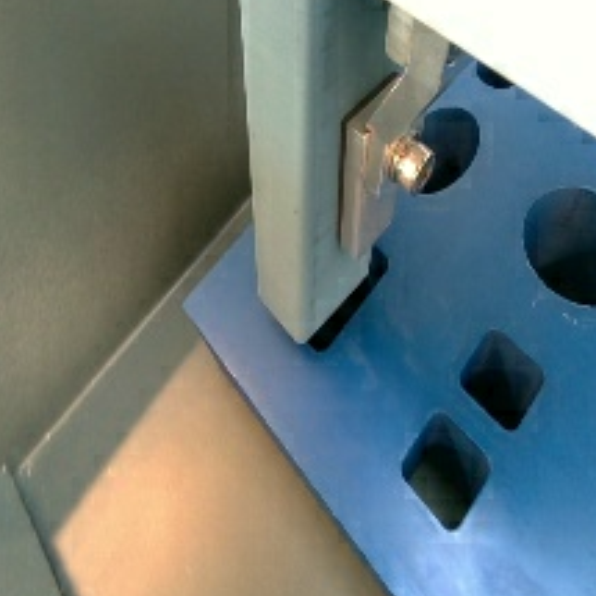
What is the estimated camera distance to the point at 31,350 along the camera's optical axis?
0.695ft

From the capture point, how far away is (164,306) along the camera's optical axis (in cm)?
24.7

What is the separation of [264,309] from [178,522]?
8.7 cm

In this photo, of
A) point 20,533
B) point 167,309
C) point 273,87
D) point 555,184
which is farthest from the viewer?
point 167,309

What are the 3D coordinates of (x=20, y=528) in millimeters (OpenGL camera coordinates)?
(-127, -79, -202)

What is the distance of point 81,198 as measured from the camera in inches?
8.16

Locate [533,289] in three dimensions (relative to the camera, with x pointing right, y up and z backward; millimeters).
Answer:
(89, 2, -161)

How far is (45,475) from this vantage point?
21.9 centimetres

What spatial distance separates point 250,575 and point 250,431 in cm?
4.7

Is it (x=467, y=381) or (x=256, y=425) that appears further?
(x=256, y=425)

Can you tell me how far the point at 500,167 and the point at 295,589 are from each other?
0.16 metres

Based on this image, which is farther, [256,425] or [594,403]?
[256,425]

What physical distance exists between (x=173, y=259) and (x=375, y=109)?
6.68 inches

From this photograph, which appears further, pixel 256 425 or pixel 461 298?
pixel 256 425

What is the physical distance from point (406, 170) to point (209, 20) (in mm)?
162

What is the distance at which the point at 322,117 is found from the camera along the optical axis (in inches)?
3.99

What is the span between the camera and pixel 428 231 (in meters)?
0.18

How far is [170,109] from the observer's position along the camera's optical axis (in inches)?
8.78

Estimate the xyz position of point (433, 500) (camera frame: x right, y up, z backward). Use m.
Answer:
(0.057, -0.064, -0.182)

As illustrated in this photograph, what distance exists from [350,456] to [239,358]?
5.1cm

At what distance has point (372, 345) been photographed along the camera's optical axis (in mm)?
164

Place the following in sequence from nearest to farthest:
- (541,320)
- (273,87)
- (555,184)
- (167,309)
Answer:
(273,87) → (541,320) → (555,184) → (167,309)

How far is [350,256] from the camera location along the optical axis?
0.460ft
